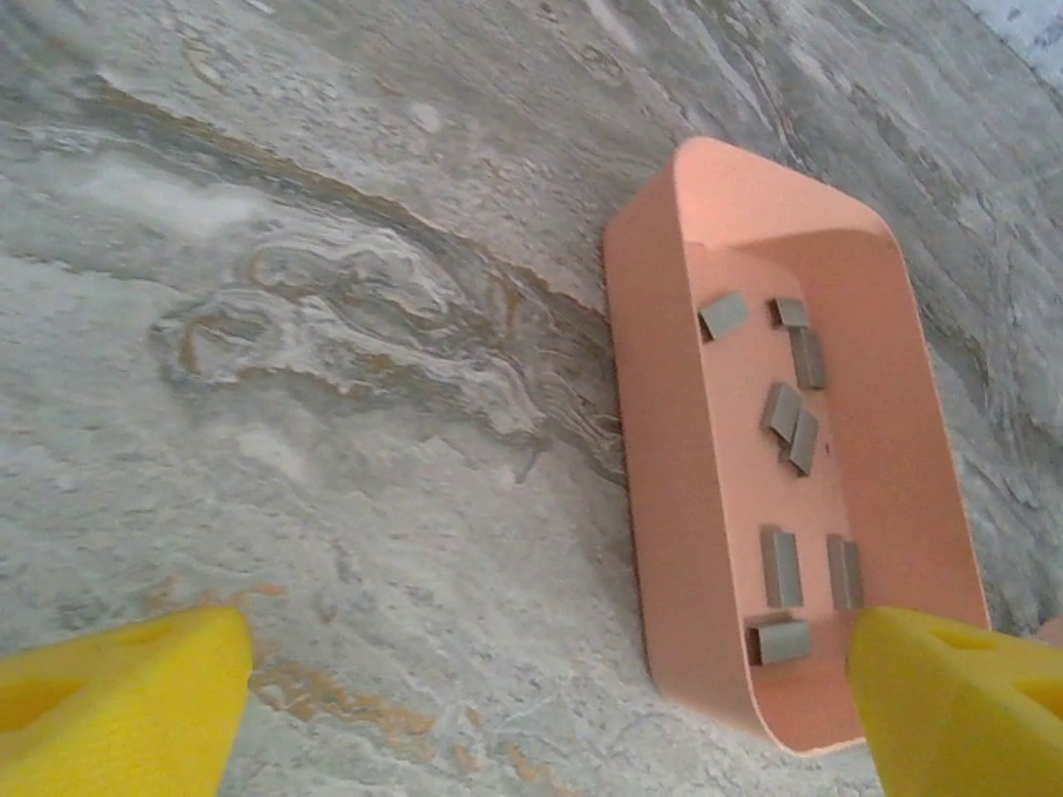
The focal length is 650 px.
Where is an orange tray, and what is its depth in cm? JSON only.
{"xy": [728, 223], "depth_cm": 25.3}
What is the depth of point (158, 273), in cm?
14.9
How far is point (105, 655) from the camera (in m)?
0.075
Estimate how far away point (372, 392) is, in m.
0.171
